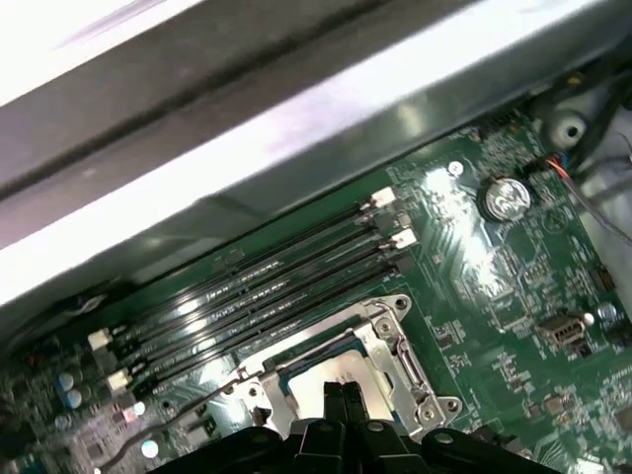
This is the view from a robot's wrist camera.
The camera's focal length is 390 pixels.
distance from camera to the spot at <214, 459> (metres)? About 0.093 m from the camera.
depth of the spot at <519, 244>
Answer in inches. 7.4 in or so.
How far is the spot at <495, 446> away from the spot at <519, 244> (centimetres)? Around 11.6 cm, point to point.
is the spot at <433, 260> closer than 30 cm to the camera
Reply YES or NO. YES
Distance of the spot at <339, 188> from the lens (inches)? The depth is 7.4 in.
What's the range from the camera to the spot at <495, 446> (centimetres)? 10.0 cm, roughly.
